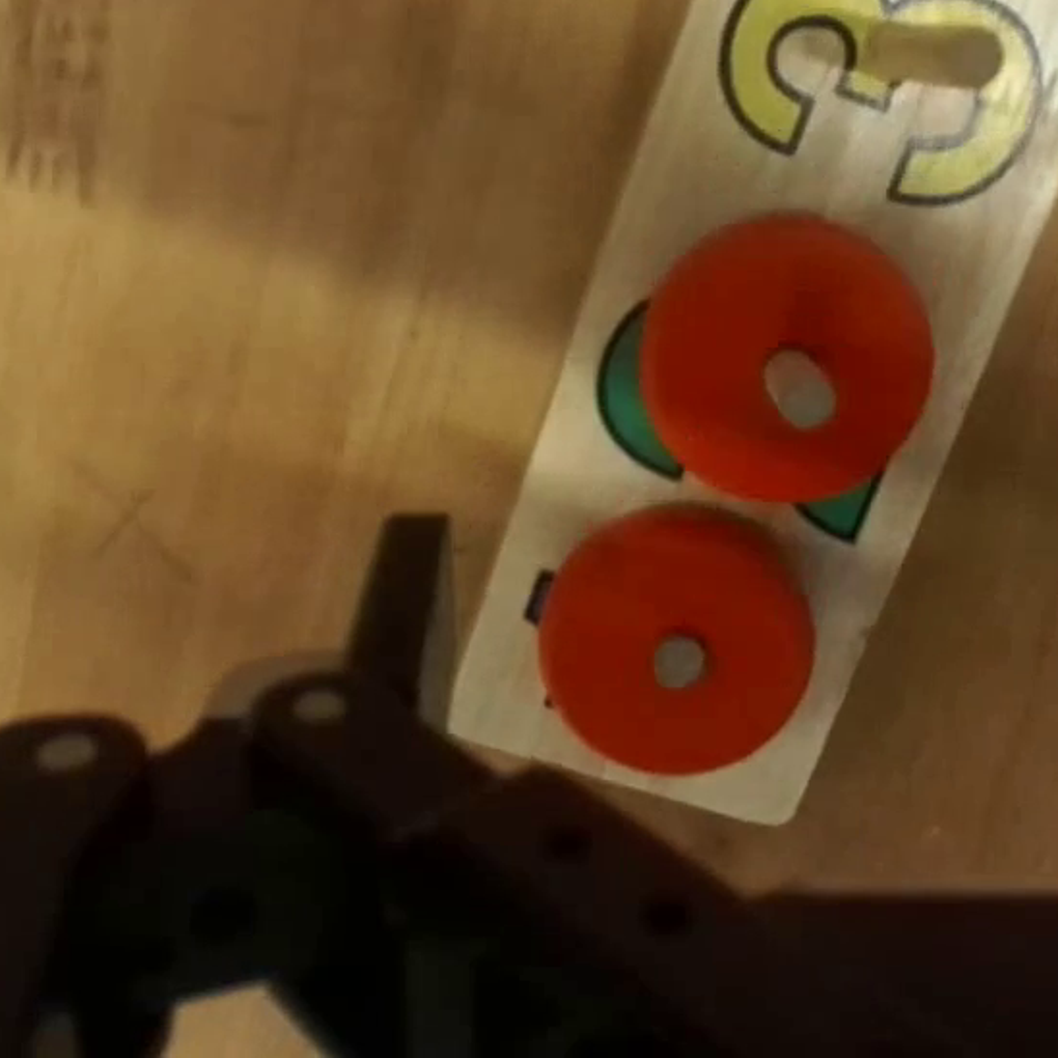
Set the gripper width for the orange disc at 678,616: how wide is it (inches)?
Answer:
About 1.4 inches.
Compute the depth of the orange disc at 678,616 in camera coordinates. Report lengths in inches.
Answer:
About 7.3 inches.
